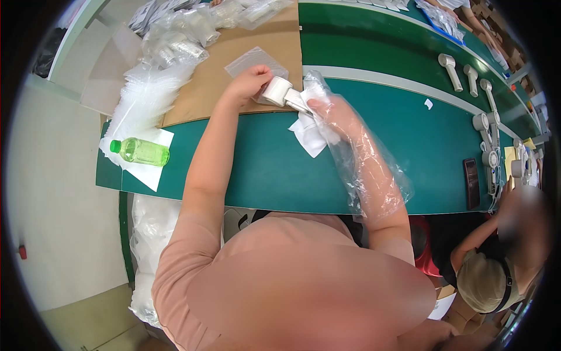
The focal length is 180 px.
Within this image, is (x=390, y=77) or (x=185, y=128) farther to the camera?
(x=185, y=128)

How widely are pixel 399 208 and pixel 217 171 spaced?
37.5 centimetres

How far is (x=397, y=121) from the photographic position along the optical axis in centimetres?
37.6

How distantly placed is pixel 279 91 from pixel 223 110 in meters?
0.126

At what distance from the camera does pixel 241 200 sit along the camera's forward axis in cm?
43.0

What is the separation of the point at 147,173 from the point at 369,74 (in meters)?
0.742

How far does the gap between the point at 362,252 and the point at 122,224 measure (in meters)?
2.007

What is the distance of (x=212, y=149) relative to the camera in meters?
0.329

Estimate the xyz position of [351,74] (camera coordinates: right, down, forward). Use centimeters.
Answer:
(18.3, -28.1, 38.3)

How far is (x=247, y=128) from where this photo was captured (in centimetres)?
44.5

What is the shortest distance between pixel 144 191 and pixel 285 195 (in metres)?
0.495

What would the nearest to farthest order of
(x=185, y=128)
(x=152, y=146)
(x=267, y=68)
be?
(x=267, y=68), (x=152, y=146), (x=185, y=128)

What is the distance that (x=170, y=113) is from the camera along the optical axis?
462 mm

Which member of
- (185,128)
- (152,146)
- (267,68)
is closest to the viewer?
(267,68)

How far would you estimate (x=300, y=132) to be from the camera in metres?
0.410

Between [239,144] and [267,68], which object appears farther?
[239,144]

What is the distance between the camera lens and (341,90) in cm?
38.9

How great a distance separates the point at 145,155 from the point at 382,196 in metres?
0.564

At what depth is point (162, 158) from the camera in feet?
1.463

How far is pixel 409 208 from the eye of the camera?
14.26 inches

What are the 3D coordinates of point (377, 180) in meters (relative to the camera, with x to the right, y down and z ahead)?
(0.182, -0.002, 0.306)

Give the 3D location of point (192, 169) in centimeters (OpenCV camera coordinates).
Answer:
(-17.9, -2.5, 33.1)
